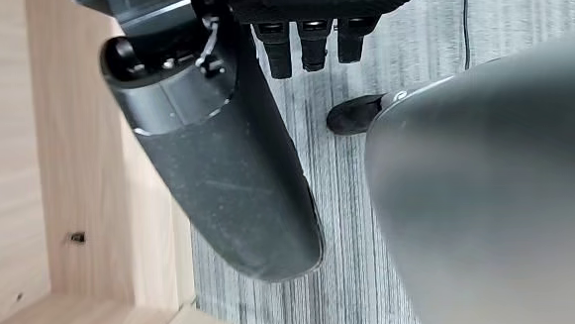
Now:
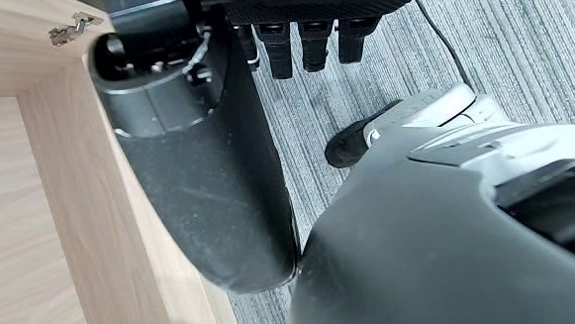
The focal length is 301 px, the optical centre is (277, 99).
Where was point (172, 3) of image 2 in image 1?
moved
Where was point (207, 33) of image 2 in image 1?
on the gripper
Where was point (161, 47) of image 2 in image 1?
on the gripper
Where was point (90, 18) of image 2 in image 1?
out of view
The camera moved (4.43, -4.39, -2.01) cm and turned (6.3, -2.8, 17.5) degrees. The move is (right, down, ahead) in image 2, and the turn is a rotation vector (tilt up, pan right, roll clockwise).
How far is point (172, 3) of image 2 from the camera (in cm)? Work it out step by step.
Same point in image 1: it moved, so can't triangulate
Depth by eye ≈ 5.7 cm
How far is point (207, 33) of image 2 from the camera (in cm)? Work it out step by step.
Same point in image 1: it moves with the camera, so can't triangulate
Depth by eye ≈ 5.9 cm
